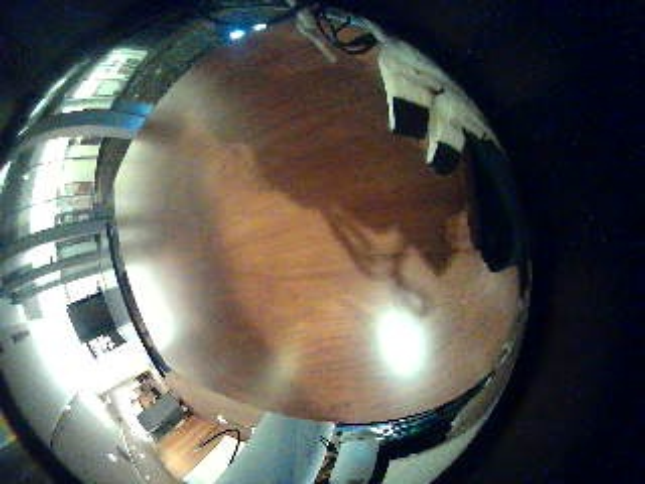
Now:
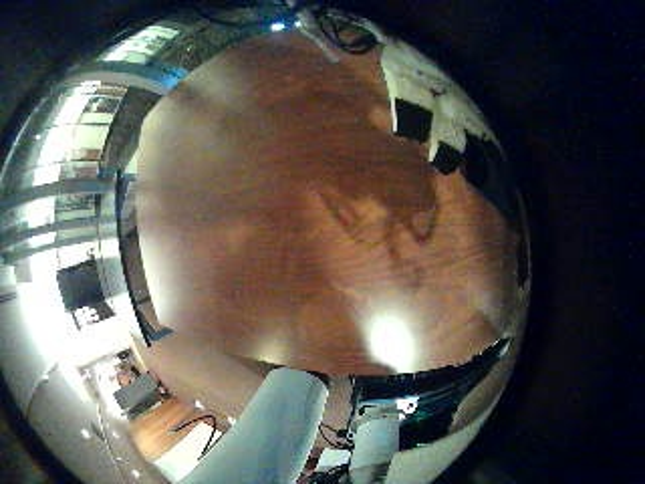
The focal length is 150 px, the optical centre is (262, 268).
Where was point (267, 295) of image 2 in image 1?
[229, 367]
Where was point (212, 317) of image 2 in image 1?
[201, 372]
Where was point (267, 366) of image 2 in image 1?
hidden
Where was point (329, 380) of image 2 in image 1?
hidden
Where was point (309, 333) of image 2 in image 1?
[264, 394]
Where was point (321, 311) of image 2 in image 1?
[267, 383]
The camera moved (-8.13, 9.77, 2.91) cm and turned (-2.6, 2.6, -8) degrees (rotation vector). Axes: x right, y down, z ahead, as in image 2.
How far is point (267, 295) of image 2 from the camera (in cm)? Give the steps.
Same point in image 1: (229, 367)
Lens distortion: too large to triangulate
Estimated depth ≈ 16.8 cm
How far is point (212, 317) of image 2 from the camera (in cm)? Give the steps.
Same point in image 1: (201, 372)
Lens distortion: too large to triangulate
Estimated depth ≈ 22.1 cm
